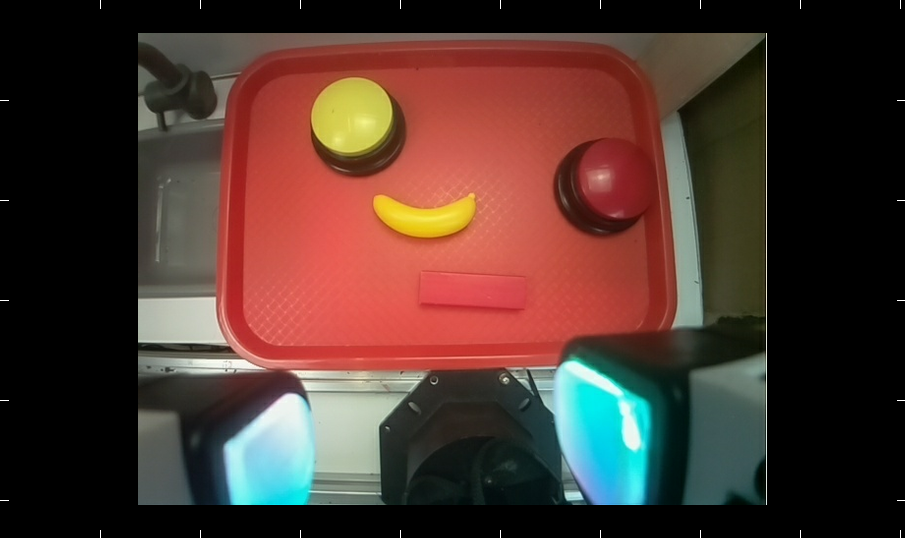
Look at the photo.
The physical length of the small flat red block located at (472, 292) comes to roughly nine centimetres.
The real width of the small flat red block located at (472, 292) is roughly three centimetres.
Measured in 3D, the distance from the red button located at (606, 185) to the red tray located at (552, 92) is twelve centimetres.
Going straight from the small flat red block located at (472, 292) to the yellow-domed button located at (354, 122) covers eighteen centimetres.
